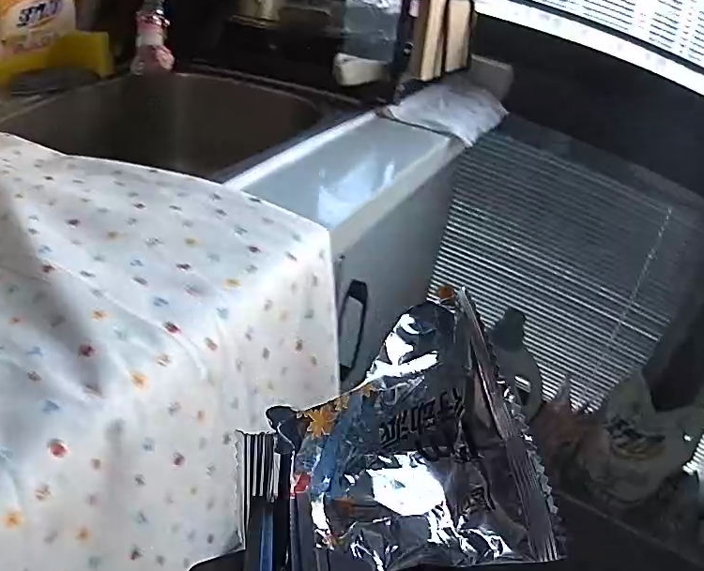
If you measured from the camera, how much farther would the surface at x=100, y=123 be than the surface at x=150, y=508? 41.0cm
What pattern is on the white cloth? small multicoloured spots
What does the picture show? A shiny silver packet is held up close in front of a counter with a sink, a spotted white cloth and window blinds nearby.
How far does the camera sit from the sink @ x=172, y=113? 70.5cm
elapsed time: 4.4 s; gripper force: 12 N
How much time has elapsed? 4.4 seconds have elapsed.
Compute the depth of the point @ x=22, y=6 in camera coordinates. 58.4cm
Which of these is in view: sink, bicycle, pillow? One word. Sink
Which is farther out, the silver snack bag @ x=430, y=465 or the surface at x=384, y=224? The surface at x=384, y=224
